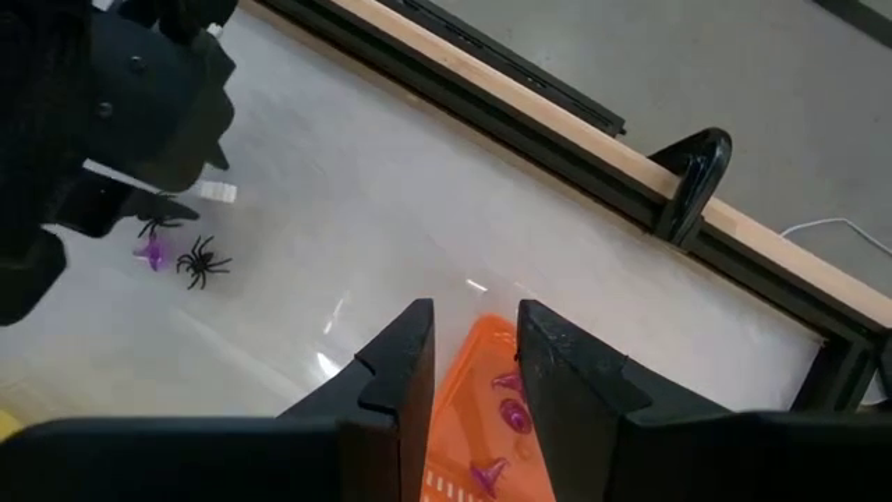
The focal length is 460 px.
Which vertical direction in the frame gets the small black plastic spider at [200, 264] over to the tiny purple mushroom-shaped trinket at [488, 474]? Answer: Down
With respect to the tiny purple mushroom-shaped trinket at [488, 474], what is the relative position of the orange basket at [471, 438] along the camera's left/right, up/down and forward/back axes? Answer: Left: 1.0 centimetres, up: 2.1 centimetres, forward: 0.3 centimetres
In the picture, would the small black plastic spider at [200, 264] be moved right or left to get to the tiny purple mushroom-shaped trinket at [488, 474]? Answer: Right
Would the fingertips move past the small black plastic spider at [200, 264] with the gripper advancing 8 centimetres? Answer yes or no. Answer: No
